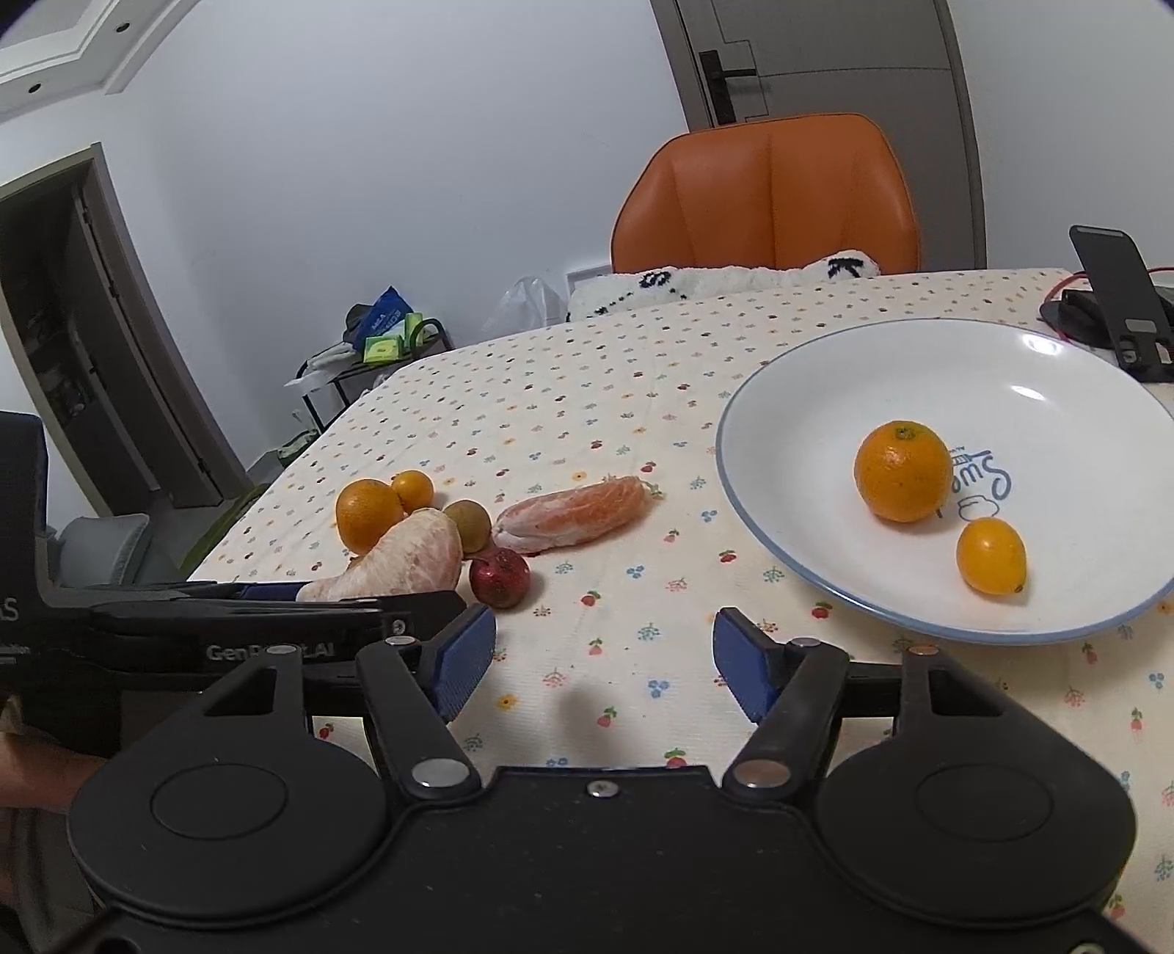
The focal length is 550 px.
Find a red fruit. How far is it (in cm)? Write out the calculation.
Location: (499, 574)
Edges: (469, 578), (530, 578)
Apparent span = 530 - 469 = 61 px
Actual span ≈ 2.5 cm
Distance from the camera = focal length * actual span / apparent span = 550 * 2.5 / 61 = 22.5 cm
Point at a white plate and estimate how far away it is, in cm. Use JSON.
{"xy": [1057, 442], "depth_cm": 18.4}
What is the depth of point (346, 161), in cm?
154.5
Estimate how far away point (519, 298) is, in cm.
152.6
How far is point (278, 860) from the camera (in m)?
0.037
